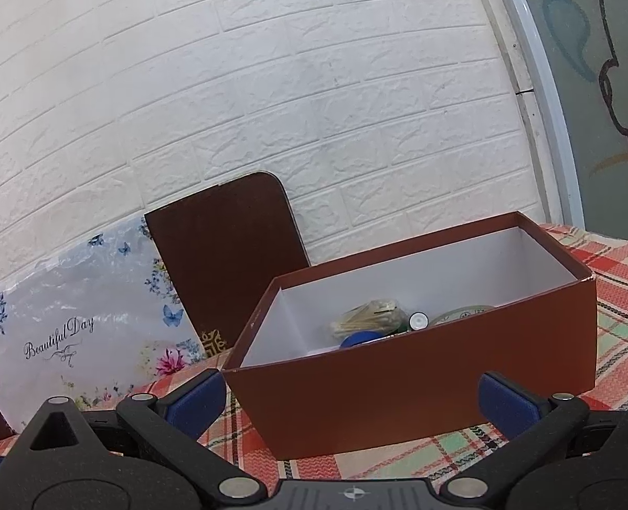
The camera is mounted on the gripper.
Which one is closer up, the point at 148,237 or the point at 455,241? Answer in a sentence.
Out of the point at 148,237 and the point at 455,241, closest to the camera is the point at 455,241.

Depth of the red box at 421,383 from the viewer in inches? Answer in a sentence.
The red box at 421,383 sits 9.5 in from the camera.

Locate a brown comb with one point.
I don't see the brown comb anywhere in the frame.

